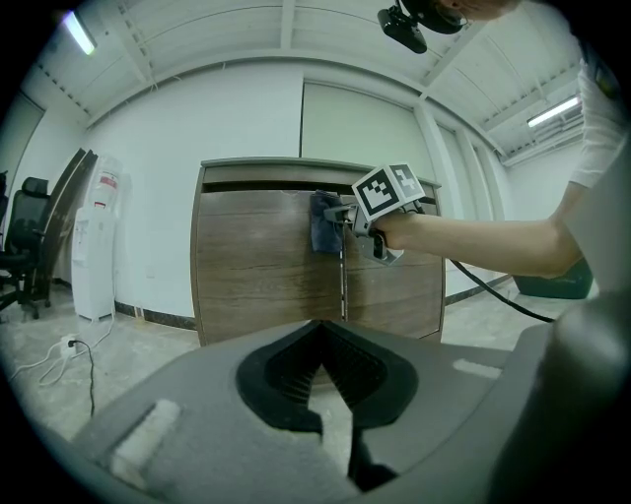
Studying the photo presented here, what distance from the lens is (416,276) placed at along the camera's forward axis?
397 mm

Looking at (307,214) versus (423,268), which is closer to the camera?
(307,214)

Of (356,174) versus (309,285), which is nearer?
(309,285)

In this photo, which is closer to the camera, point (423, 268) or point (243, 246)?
point (243, 246)

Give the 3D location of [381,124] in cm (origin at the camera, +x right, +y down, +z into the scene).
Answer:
(68.6, -134.3, 124.4)

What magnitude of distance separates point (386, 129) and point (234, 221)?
1.806 meters

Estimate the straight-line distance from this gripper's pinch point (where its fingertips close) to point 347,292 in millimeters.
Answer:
264

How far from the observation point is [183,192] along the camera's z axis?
757 millimetres

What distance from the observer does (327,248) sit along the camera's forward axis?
34.2cm

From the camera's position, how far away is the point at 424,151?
133.2 centimetres

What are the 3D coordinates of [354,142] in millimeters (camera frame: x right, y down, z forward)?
(339, -977, 1161)

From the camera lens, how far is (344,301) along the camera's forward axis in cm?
35.7

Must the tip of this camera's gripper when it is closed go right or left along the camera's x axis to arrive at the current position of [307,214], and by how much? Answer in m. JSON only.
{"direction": "left", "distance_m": 0.033}

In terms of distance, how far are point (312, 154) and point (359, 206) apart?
3.619ft

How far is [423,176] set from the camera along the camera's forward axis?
1284mm

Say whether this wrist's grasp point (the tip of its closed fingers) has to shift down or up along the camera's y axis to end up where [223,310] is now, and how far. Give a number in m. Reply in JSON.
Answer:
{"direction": "down", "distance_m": 0.093}

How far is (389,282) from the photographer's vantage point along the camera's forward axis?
0.380 m

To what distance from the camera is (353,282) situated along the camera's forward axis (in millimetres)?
364

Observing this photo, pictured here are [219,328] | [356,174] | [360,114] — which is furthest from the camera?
[360,114]

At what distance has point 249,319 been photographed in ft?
1.031

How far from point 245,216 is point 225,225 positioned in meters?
0.055

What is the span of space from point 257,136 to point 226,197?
2.948ft

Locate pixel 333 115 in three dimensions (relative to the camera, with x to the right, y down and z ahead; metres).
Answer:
(0.160, -1.301, 1.150)

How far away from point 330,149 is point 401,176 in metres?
1.195

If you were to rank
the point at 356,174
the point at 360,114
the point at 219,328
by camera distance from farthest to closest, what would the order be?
the point at 360,114, the point at 356,174, the point at 219,328

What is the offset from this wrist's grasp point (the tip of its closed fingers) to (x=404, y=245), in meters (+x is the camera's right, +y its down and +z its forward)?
(0.135, -0.059, 0.113)

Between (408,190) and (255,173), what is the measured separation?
1.120 ft
